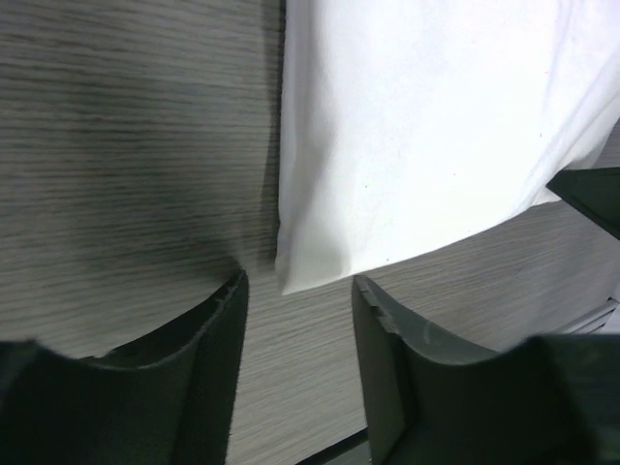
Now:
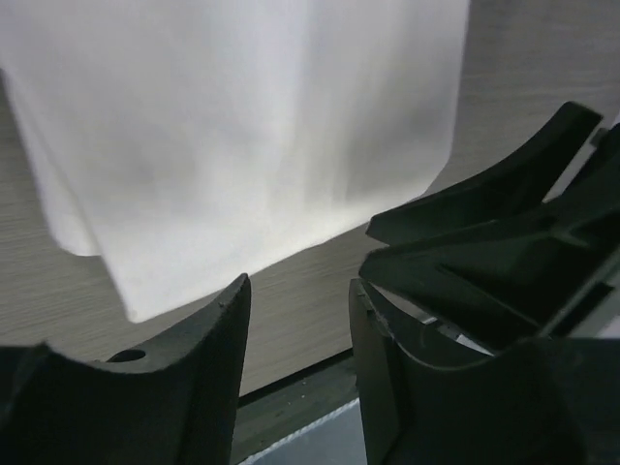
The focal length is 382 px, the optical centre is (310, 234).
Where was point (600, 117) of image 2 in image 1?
moved
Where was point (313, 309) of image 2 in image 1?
hidden
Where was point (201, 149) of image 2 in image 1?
out of view
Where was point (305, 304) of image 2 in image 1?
hidden
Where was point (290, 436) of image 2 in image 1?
out of view
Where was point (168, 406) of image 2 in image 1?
on the gripper
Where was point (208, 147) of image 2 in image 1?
out of view
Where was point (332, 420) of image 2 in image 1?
out of view
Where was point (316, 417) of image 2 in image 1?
out of view
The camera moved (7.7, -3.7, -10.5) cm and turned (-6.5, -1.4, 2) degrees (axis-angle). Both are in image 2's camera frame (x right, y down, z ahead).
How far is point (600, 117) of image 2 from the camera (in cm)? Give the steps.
Match in image 1: it moved, so can't triangulate
Depth by eye: about 18.0 cm
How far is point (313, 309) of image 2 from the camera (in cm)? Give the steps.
Match in image 1: hidden, so can't triangulate
Depth by eye: about 36.5 cm
